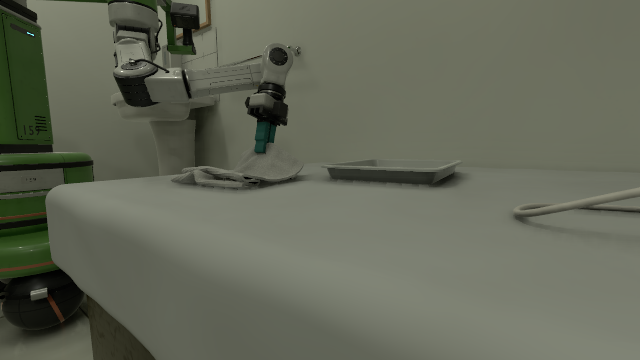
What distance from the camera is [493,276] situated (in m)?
0.172

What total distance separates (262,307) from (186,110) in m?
1.809

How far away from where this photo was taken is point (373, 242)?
0.774 feet

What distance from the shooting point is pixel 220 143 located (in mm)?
1914

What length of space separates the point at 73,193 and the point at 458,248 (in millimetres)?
636

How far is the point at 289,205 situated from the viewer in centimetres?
38.2

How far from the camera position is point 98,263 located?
43.3 centimetres

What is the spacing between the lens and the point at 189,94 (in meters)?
0.727

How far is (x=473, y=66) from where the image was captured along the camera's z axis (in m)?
0.992

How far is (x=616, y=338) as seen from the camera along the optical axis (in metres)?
0.118

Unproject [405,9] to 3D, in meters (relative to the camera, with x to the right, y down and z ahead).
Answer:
(0.322, -0.642, 1.110)

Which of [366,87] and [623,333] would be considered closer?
[623,333]

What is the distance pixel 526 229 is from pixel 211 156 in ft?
6.451

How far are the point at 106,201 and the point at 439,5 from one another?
3.770 feet

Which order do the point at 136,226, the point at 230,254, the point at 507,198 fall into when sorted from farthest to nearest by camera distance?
1. the point at 507,198
2. the point at 136,226
3. the point at 230,254

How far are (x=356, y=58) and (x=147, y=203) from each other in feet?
3.562

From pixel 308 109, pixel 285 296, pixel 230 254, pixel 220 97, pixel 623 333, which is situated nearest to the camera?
pixel 623 333

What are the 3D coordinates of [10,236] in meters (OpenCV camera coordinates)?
(-0.911, 0.166, 0.867)

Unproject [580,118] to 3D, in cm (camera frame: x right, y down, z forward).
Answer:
(74.4, -17.6, 84.1)

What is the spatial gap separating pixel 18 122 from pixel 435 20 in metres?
1.411

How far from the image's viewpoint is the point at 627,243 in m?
0.228

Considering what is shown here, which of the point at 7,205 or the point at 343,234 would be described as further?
the point at 7,205

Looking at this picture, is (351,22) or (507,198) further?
(351,22)
